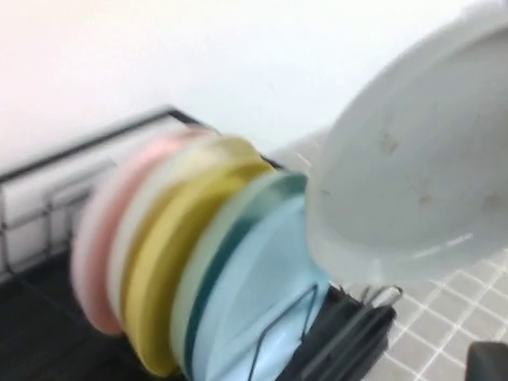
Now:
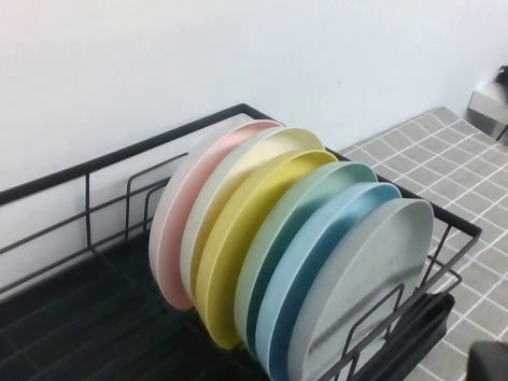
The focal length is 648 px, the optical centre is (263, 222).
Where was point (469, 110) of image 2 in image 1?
hidden
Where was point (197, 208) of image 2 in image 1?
[125, 224]
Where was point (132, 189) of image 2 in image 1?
[54, 203]
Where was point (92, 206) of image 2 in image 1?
[8, 221]
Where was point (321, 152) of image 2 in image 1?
[257, 162]
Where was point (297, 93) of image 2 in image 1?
[230, 100]
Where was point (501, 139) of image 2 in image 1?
hidden
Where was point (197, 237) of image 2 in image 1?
[126, 255]
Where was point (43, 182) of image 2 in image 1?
out of view
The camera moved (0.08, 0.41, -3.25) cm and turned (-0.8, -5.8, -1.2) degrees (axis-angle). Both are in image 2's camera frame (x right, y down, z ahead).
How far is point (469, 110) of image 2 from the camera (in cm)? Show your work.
In image 1: hidden, so can't triangulate
Depth by eye ≈ 117.5 cm
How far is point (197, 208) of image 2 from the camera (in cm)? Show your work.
In image 1: (125, 224)
Lens distortion: small
Without the rotation = (125, 224) rotated by (0.8, 5.8, 1.2) degrees = (192, 213)
Shift in x = 192 − 197 = -5 px, too small to triangulate
Depth by eye ≈ 48.7 cm
